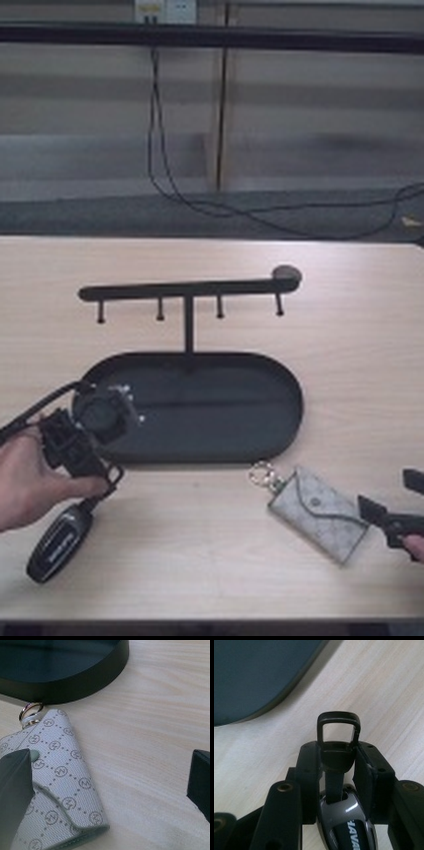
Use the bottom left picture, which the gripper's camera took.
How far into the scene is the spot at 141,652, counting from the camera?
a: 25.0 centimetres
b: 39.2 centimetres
a
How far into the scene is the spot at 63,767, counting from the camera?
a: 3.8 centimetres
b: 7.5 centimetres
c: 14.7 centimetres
c
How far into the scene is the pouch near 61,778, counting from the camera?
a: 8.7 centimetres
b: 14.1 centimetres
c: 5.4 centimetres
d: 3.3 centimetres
b
